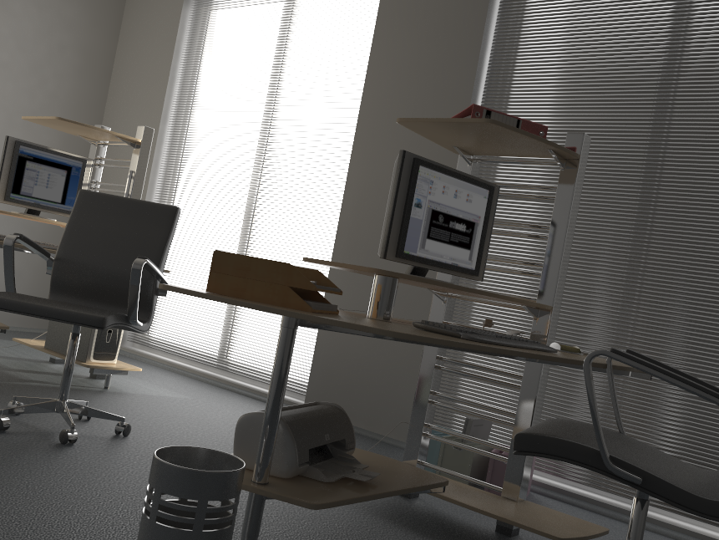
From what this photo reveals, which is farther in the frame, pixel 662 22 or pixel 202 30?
pixel 202 30

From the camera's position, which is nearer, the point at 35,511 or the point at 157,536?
the point at 157,536

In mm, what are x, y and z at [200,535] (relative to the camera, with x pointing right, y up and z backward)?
(-343, -572, -1596)

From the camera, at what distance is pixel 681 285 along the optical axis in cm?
340

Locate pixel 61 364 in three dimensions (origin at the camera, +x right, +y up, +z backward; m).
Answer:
(-1.93, -0.61, -4.83)

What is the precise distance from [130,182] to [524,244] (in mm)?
2390

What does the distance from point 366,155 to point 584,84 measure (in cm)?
137

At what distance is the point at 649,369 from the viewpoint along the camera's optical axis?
5.46ft

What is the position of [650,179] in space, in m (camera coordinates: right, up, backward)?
(1.41, 0.44, -3.56)

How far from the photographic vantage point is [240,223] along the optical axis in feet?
17.9

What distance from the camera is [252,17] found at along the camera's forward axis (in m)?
5.49

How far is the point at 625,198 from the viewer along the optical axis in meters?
3.62

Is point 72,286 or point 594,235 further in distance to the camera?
point 594,235

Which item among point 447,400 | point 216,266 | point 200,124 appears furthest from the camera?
point 200,124

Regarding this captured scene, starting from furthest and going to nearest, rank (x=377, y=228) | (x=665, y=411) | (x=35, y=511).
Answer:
(x=377, y=228) > (x=665, y=411) > (x=35, y=511)

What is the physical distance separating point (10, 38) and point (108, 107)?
2.99 ft

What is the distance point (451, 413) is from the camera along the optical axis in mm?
4049

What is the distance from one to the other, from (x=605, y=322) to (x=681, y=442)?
65 cm

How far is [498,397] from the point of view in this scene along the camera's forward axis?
153 inches

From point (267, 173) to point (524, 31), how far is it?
1.99m

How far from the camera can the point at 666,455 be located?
6.79 feet

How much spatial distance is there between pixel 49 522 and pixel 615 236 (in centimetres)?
277

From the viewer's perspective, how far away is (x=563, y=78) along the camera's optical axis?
392 centimetres
